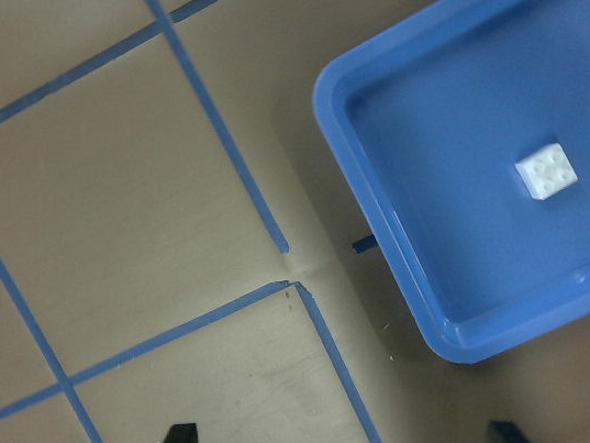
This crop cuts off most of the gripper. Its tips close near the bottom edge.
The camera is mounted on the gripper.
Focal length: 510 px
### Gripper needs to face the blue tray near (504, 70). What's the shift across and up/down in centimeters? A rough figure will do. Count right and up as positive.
[15, 17]

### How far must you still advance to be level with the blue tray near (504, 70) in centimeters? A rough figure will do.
27

